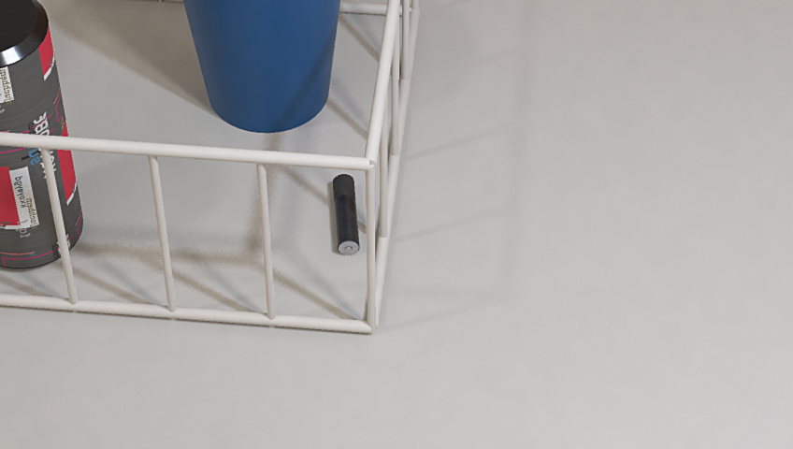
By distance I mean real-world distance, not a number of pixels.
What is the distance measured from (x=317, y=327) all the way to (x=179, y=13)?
0.23 meters

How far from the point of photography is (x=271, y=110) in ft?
3.09

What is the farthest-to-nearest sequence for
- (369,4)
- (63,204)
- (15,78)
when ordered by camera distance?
(369,4), (63,204), (15,78)

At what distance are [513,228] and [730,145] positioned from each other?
124 millimetres

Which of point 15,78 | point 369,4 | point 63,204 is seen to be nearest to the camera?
point 15,78

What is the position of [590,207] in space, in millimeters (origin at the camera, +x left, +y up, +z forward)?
(-94, 8, 922)

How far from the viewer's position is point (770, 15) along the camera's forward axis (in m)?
1.02

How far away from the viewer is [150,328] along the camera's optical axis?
87.0 cm

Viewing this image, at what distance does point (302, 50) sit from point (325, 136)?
0.06 meters

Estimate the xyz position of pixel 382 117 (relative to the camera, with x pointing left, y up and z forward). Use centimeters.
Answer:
(0.6, 4.5, 80.6)

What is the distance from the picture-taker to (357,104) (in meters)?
0.97

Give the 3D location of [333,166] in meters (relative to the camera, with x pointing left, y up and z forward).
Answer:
(0.026, 0.024, 0.788)

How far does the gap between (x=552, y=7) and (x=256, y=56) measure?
191mm

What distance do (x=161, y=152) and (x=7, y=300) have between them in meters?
0.13

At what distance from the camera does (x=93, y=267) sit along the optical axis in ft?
2.94

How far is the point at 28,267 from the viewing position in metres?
0.89

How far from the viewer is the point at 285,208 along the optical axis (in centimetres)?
92.1

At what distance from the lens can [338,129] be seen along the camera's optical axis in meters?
0.96

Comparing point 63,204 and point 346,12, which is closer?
point 63,204

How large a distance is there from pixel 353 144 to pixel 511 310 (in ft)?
0.43

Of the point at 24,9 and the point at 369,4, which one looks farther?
the point at 369,4

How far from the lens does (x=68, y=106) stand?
969 mm
